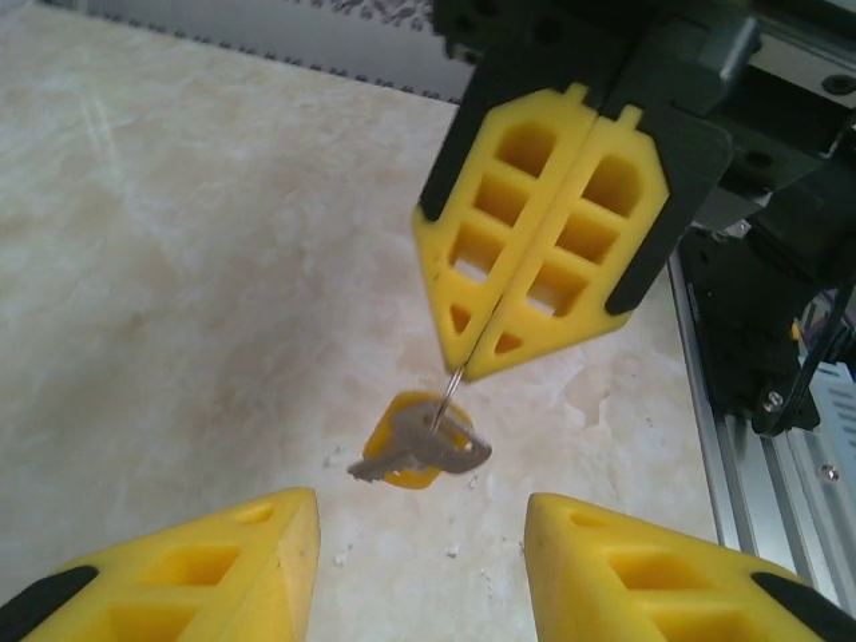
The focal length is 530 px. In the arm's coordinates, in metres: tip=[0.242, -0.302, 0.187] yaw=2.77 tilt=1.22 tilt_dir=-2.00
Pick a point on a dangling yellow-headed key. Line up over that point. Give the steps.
Dangling yellow-headed key: at (417, 455)
Where the gripper would land: below the image
Error right in the image: about 0.002 m
Error up in the image: about 0.025 m
Image right, in the arm's axes = (cos(yaw), sin(yaw)) = (cos(2.77), sin(2.77)) = (-0.932, 0.363)
Image up, in the arm's axes = (-sin(yaw), cos(yaw)) = (-0.363, -0.932)
Move = error right * image right + error up * image up = 0.002 * (-0.932, 0.363) + 0.025 * (-0.363, -0.932) = (-0.011, -0.023) m
New position = tip + move = (0.242, -0.302) + (-0.011, -0.023) = (0.231, -0.325) m
Length of the move = sqrt((-0.011)^2 + (-0.023)^2) = 0.025 m
Already lined up (within 0.02 m)? 0.025 >= 0.02, so no
